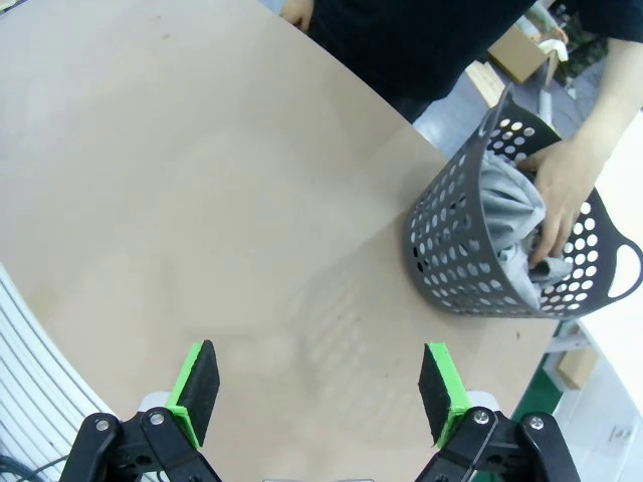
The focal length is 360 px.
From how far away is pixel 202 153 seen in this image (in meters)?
0.452

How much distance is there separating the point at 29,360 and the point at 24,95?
0.424m

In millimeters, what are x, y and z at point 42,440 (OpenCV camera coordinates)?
(-455, 309, 405)

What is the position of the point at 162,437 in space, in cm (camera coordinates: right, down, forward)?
(-4.2, 4.9, 8.1)

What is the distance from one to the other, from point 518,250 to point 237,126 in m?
0.395

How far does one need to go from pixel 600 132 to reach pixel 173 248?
0.526 metres

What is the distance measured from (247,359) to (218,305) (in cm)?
7.2

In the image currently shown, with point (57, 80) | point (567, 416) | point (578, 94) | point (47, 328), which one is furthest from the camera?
point (578, 94)

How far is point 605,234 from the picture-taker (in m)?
0.383

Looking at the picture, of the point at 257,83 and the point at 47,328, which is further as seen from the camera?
the point at 257,83

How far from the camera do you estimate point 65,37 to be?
434 mm

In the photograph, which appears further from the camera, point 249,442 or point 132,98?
point 132,98

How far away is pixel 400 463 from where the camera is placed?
422 mm

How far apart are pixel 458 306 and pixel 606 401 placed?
4.771ft

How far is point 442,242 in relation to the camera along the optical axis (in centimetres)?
38.5

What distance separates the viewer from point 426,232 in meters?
0.419

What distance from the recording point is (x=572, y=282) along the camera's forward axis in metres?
0.412

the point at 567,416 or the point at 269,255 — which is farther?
the point at 567,416

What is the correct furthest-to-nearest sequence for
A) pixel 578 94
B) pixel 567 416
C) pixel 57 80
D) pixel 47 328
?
pixel 578 94 > pixel 567 416 > pixel 57 80 > pixel 47 328

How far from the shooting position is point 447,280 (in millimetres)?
402

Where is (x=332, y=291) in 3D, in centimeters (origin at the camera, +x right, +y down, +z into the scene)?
(1.3, 5.2, 45.5)

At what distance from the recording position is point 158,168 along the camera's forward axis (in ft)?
1.413

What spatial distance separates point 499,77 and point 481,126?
2.440 meters
